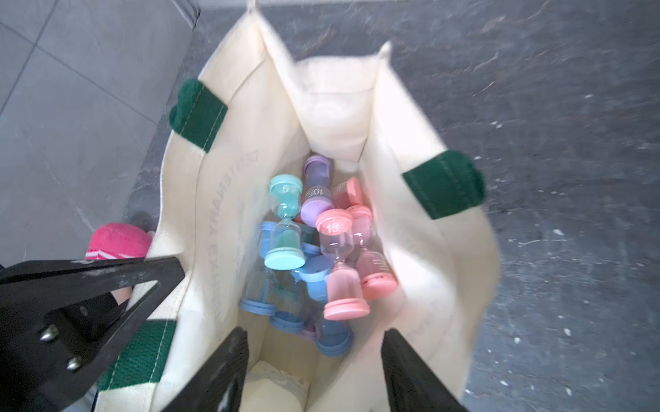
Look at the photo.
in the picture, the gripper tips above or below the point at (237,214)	below
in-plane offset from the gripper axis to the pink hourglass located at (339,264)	right: 2 cm, then down: 7 cm
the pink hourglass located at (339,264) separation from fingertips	15 cm
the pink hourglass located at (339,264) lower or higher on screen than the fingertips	higher
